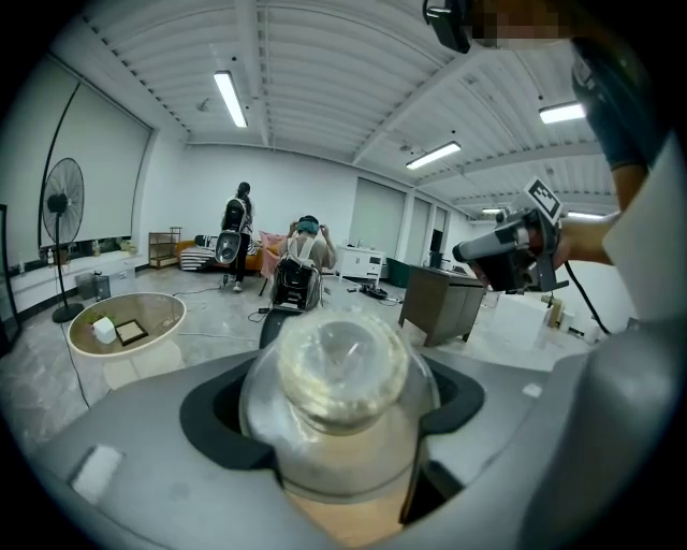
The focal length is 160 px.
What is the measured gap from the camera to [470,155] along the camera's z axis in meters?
2.167

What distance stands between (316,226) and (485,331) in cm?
284.9

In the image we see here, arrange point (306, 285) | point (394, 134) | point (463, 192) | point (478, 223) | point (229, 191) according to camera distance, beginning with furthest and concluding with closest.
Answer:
point (478, 223) → point (463, 192) → point (229, 191) → point (394, 134) → point (306, 285)

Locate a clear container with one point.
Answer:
[341, 400]

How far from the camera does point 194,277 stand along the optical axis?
2141mm

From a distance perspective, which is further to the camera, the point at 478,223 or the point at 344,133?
the point at 478,223

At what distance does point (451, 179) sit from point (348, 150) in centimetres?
269.7

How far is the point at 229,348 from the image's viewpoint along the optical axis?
1.009 meters

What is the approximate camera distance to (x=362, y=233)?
4.152 meters

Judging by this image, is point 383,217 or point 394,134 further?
point 383,217

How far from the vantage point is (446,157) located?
2533 mm

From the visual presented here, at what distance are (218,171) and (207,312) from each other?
3247mm

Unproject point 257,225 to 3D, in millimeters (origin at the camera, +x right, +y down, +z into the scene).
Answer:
(-1881, -1086, 3249)

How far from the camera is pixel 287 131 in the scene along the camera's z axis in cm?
249.2

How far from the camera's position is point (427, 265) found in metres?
1.587

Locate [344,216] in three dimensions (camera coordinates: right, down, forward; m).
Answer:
(0.039, -1.420, 3.836)

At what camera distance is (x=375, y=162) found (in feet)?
11.452

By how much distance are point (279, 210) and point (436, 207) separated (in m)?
4.896
